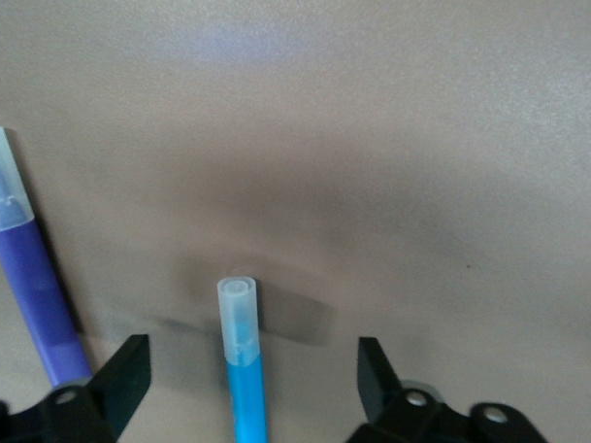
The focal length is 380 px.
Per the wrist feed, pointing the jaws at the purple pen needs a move up.
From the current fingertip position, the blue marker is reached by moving 6 mm left, 6 mm down and 6 mm back.
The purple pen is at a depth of 146 mm.
